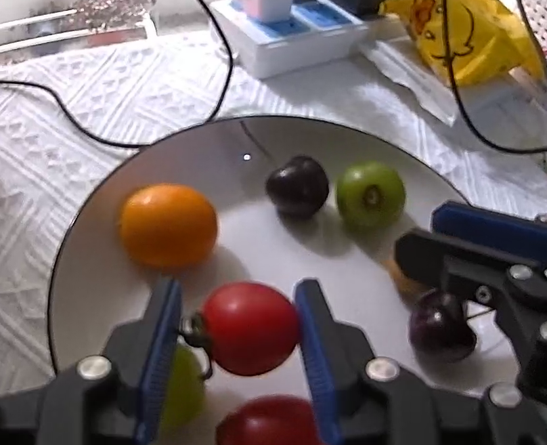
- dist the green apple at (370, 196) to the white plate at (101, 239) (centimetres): 11.1
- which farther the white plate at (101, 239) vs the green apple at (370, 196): green apple
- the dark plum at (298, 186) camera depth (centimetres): 17.3
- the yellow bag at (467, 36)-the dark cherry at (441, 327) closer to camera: dark cherry
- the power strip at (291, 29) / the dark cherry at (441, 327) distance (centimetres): 20.7
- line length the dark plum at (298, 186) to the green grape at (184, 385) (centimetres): 9.3
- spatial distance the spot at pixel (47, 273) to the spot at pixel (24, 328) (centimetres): 2.7
